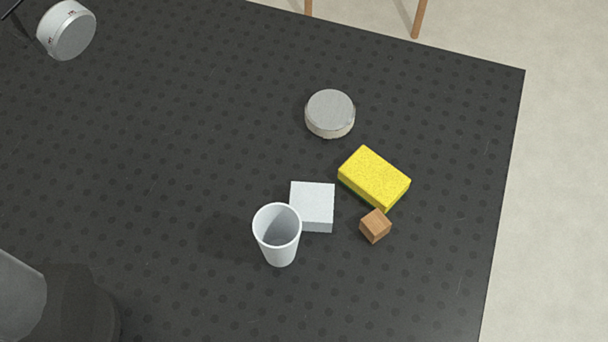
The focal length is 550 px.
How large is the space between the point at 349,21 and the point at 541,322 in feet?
3.840

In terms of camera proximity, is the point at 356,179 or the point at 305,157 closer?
the point at 356,179

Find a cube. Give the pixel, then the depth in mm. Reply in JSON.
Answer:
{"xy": [374, 225], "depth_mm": 820}

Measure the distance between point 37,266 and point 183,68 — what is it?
1.536 feet

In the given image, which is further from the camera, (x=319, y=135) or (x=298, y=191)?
(x=319, y=135)

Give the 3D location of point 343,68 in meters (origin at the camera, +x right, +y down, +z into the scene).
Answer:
(0.073, -0.188, 1.005)

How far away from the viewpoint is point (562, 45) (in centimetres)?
192.9

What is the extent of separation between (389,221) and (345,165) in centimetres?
11.4

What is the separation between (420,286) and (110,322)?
44.1 cm

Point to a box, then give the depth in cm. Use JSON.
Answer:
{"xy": [313, 205], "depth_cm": 83.1}

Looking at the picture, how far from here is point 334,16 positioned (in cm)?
199.0

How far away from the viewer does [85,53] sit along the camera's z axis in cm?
102.0

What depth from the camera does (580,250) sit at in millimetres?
1564

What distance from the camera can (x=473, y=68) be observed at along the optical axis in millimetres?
1006

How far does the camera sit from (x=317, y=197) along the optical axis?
2.747ft

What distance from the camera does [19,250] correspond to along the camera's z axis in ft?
2.739

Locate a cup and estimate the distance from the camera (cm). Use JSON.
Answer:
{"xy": [277, 233], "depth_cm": 82.6}

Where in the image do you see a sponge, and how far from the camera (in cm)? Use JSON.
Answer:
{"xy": [373, 179], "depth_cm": 85.6}

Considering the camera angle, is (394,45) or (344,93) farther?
(394,45)

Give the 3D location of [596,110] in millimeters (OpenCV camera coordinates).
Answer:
(955, -198, 1796)

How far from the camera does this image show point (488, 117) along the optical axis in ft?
3.130
